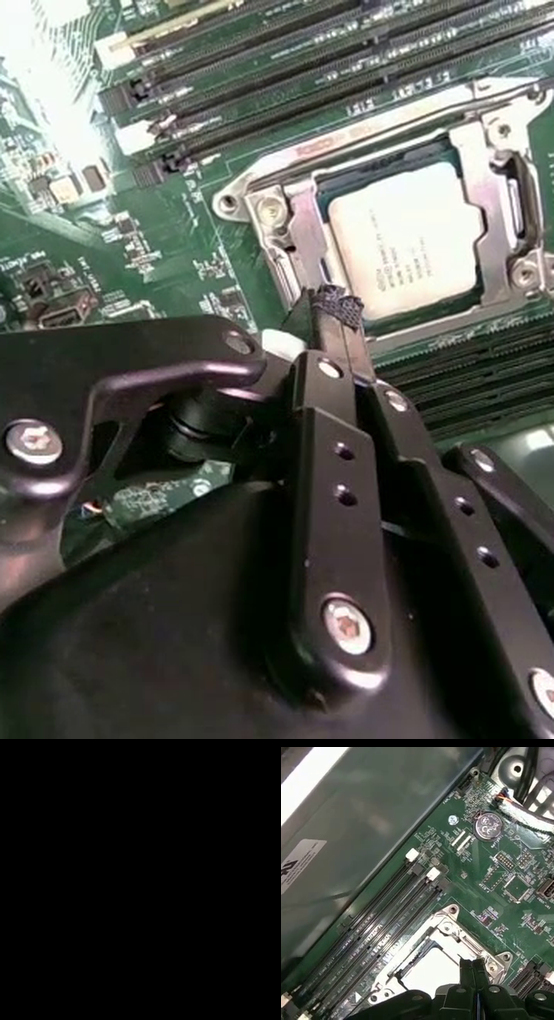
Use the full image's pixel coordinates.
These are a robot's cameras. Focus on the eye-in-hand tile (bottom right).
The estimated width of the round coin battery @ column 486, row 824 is 2 centimetres.
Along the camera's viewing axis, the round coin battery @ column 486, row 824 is 20 centimetres out.
